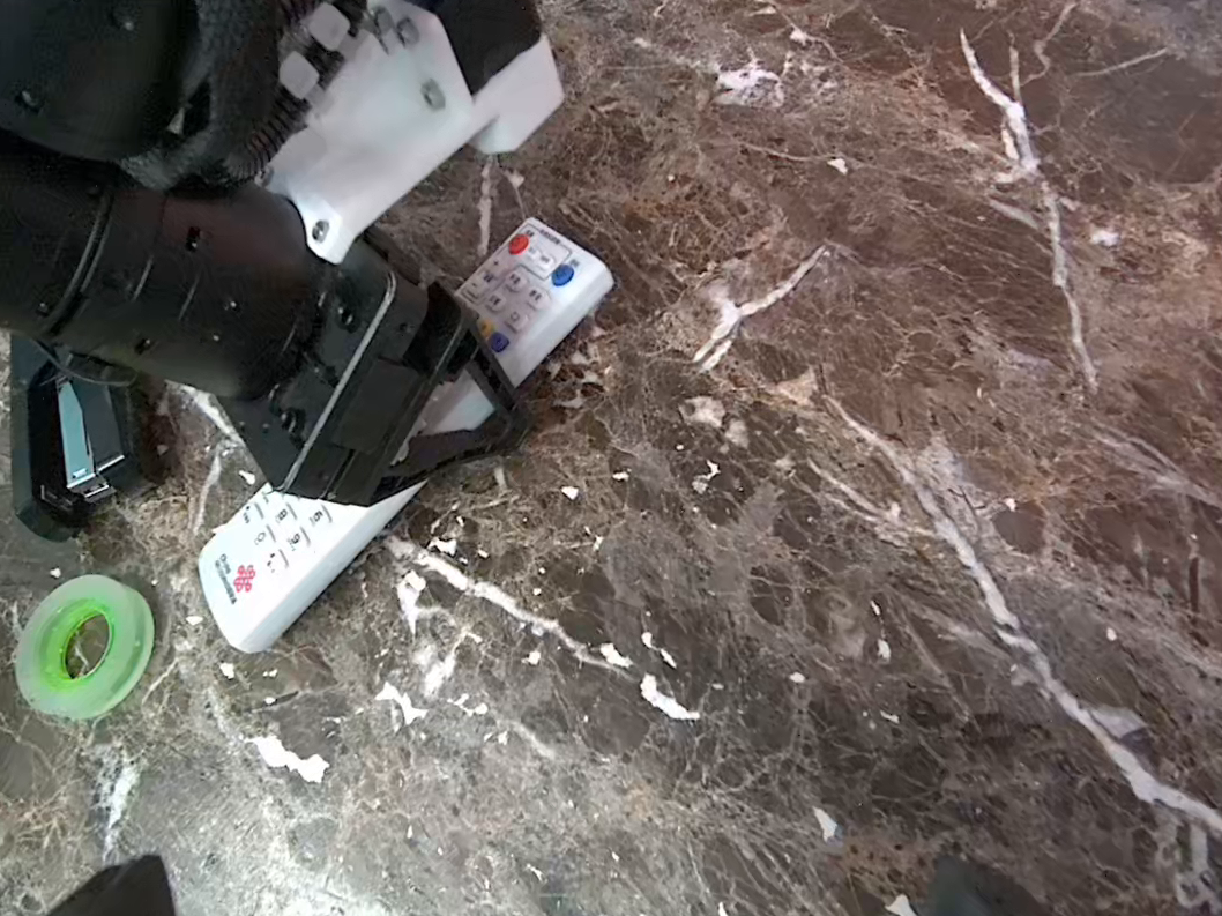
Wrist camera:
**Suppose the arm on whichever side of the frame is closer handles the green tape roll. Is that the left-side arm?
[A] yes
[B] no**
A

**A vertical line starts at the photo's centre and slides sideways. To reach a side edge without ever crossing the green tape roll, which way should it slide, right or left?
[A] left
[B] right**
B

